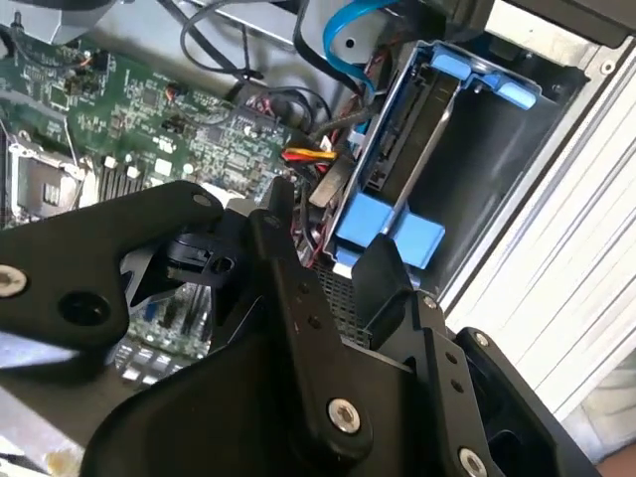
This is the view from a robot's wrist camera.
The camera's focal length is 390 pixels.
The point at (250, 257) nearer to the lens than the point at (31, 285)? No.
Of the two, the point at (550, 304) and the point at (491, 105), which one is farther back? The point at (550, 304).
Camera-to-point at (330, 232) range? Approximately 20.8 cm.
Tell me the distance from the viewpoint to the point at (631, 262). Approximately 37.2 cm.
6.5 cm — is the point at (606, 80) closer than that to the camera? No.
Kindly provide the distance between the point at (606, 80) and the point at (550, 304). Approximately 30.3 cm.
